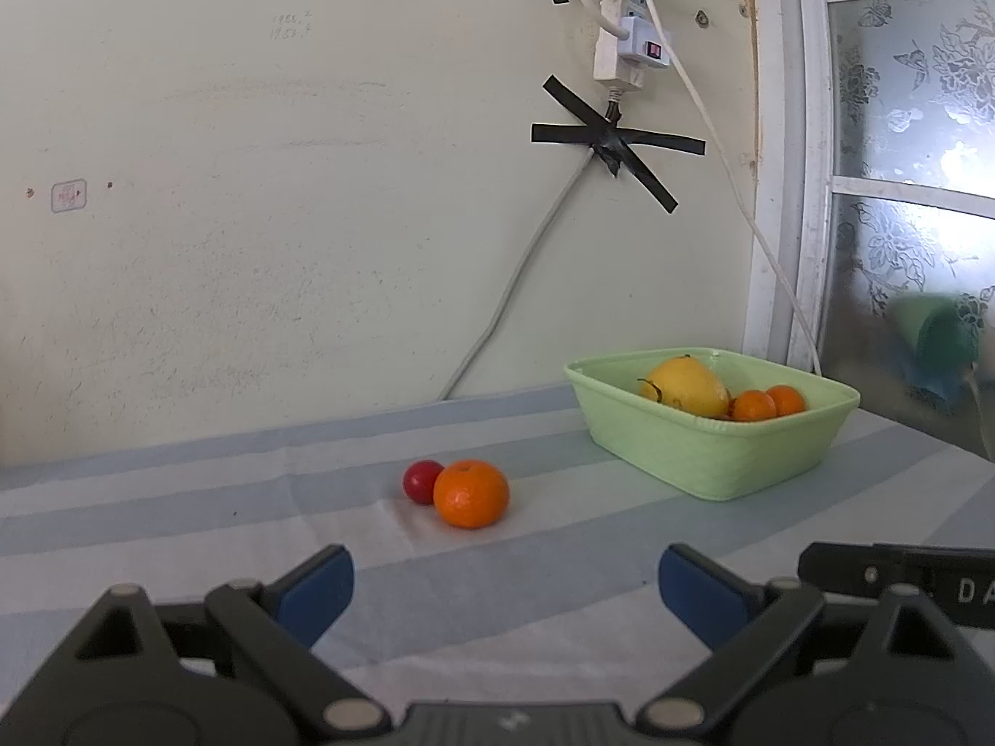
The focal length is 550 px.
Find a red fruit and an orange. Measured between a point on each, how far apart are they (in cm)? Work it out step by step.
Red fruit: at (421, 476), depth ≈ 28.8 cm
Orange: at (470, 495), depth ≈ 26.3 cm
Gap in the image plane ≈ 2.9 cm
Depth gap = 28.8 - 26.3 = 2.5 cm
Straight-line distance = √(gap in the image plane² + depth gap²) = √(2.9² + 2.5²) = 3.8 cm
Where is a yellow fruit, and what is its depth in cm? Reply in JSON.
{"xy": [685, 383], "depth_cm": 34.9}
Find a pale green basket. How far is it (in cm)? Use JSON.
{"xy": [713, 459], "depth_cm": 28.1}
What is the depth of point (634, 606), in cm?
21.4
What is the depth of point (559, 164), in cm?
48.1
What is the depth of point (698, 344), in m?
0.64
